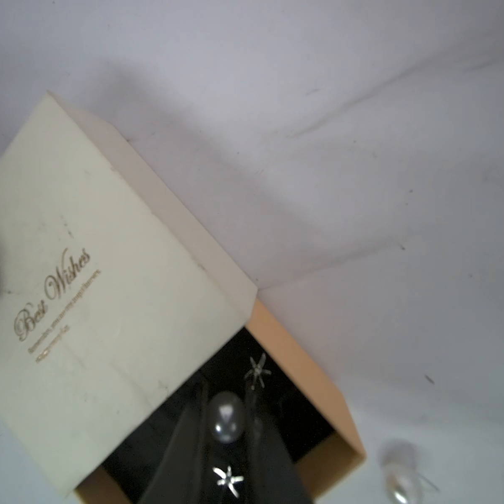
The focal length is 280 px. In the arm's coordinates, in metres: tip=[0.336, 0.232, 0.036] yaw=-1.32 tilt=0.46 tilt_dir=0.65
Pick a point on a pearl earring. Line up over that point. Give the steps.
Pearl earring: pixel (226, 419)
Spot straight below the gripper: (227, 404)
Gap right in the picture ~ 0.001 m
Gap up in the picture ~ 0.001 m
Picture right, in the arm's axes = (cos(yaw), sin(yaw)) = (cos(-1.32), sin(-1.32)) = (0.248, -0.969)
Picture up, in the arm's axes = (-sin(yaw), cos(yaw)) = (0.969, 0.248)
Move = gap right * picture right + gap up * picture up = 0.001 * (0.248, -0.969) + 0.001 * (0.969, 0.248) = (0.001, -0.001) m
Goal = tip + move = (0.336, 0.232) + (0.001, -0.001) = (0.337, 0.231) m
Distance to move = sqrt(0.001**2 + (-0.001)**2) = 0.001 m
Lined up to begin with (within 0.02 m)? 0.001 < 0.02, so yes
